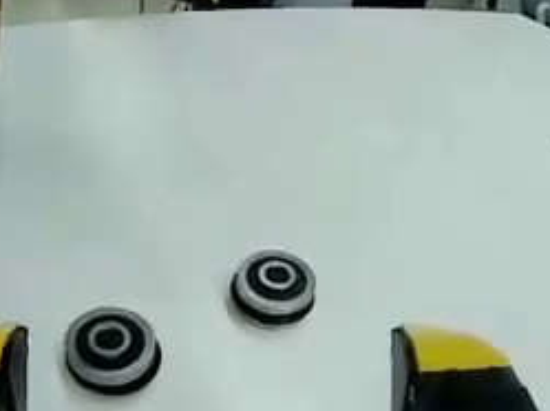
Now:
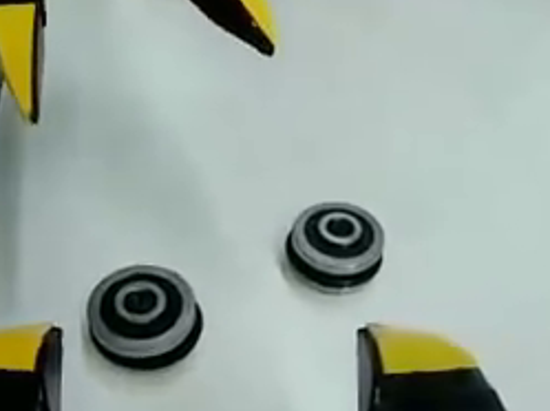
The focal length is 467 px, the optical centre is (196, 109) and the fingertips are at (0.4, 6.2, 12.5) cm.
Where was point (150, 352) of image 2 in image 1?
[118, 381]
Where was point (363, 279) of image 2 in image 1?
[297, 318]
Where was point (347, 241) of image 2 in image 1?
[284, 286]
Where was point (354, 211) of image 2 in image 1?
[290, 259]
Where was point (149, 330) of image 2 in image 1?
[117, 362]
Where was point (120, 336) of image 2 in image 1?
[92, 367]
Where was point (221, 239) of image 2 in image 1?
[175, 280]
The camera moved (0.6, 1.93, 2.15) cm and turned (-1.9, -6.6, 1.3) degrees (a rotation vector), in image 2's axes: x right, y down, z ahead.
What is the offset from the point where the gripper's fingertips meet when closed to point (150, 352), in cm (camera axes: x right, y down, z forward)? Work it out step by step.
In image 1: (118, 381)
Lens distortion: too large to triangulate
Depth by eye ≈ 14.8 cm
Right of the camera ≈ -1.6 cm
Down from the camera ≈ 8.5 cm
From the fingertips = (right, down, depth) - fingertips = (-1.6, 8.5, 14.8) - (0.4, 6.2, 12.5) = (-2.0, 2.3, 2.3) cm
Would closing now pinch that exact spot? no
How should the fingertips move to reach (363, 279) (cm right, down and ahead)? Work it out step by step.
In image 1: (297, 318)
Lens distortion: too large to triangulate
Depth by eye ≈ 18.0 cm
Right of the camera ≈ 7.1 cm
Down from the camera ≈ 7.2 cm
From the fingertips = (right, down, depth) - fingertips = (7.1, 7.2, 18.0) - (0.4, 6.2, 12.5) = (6.7, 1.0, 5.5) cm
Would closing now pinch that exact spot? no
